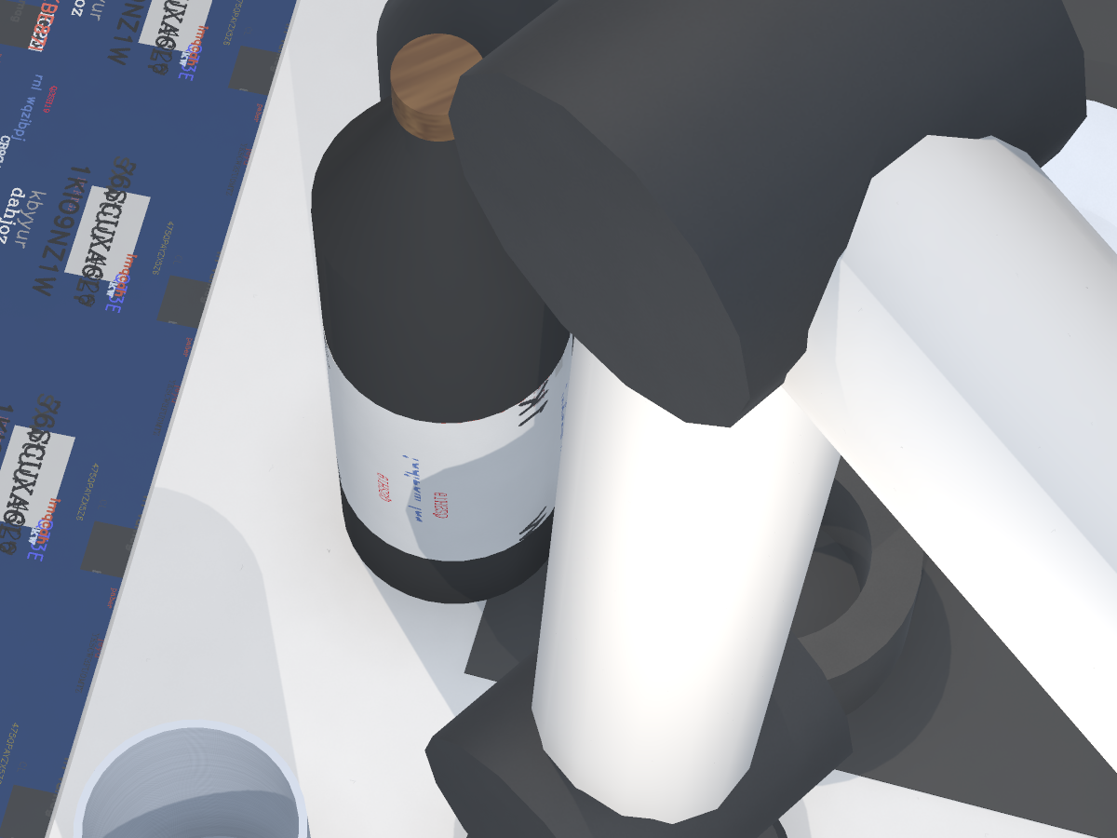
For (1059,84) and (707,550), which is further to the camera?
(707,550)

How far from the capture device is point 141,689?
1.364 metres

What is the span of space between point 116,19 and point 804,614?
1.208 meters

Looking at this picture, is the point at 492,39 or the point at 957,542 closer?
the point at 957,542

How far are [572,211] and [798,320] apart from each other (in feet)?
0.180

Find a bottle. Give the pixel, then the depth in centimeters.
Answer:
(434, 351), 119.4 centimeters

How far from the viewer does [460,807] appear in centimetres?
118.5

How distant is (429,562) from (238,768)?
0.126 meters

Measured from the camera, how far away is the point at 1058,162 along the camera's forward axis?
4.788ft

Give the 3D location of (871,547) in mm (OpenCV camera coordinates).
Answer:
(117, 48, 1340)

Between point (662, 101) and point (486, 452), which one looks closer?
point (662, 101)

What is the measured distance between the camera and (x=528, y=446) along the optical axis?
1281 mm

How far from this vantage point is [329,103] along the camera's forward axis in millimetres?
1481

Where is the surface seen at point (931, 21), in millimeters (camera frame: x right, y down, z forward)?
(78, -83, 749)

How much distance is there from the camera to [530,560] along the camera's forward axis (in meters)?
1.371

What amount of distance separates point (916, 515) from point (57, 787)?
1.516 meters

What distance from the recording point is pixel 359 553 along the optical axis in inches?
54.54

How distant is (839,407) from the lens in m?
0.761
